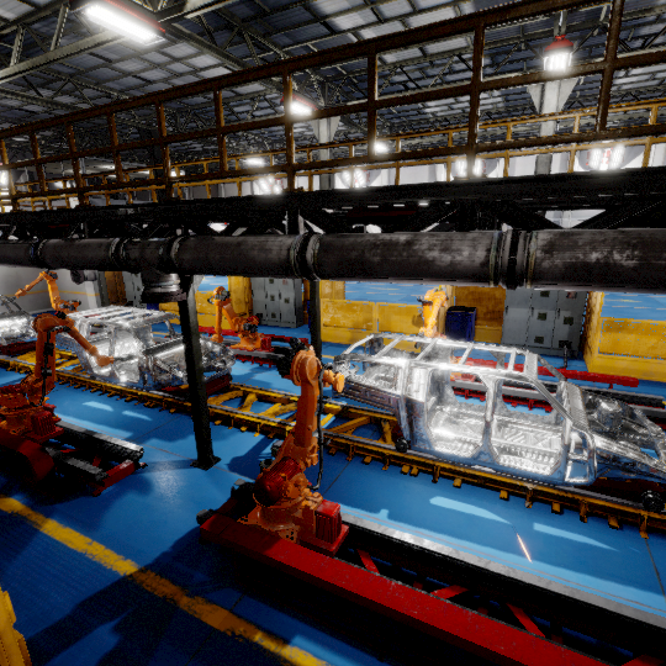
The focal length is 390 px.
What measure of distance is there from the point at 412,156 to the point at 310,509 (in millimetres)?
3898

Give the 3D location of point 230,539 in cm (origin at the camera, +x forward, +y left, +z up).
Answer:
(416, 110, -220)

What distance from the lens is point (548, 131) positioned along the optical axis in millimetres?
11894

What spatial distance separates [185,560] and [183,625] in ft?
2.80

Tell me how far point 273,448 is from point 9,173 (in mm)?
7021

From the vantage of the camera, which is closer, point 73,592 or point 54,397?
point 73,592

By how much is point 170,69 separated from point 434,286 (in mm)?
18346

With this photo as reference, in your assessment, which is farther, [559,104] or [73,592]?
[559,104]

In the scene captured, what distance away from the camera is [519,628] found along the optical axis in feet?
11.4

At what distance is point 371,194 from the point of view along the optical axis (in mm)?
4255

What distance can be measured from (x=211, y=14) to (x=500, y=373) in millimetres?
11434

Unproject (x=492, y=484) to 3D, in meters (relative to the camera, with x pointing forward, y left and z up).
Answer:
(5.82, -2.37, -2.24)

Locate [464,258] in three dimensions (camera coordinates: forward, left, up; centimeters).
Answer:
(344, -114, 65)

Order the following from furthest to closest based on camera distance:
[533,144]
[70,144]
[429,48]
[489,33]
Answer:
1. [429,48]
2. [489,33]
3. [70,144]
4. [533,144]

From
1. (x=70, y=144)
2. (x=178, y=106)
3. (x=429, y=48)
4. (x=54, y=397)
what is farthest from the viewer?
(x=178, y=106)

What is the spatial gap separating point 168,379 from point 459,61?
1374 centimetres

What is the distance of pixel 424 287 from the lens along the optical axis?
25534 mm

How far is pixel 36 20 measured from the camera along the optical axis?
33.1 feet

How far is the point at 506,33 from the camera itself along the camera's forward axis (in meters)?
11.7

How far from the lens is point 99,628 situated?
3872 mm

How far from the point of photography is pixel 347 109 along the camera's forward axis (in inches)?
162

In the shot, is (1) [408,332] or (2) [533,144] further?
(1) [408,332]

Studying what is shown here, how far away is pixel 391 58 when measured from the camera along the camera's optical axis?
43.4ft
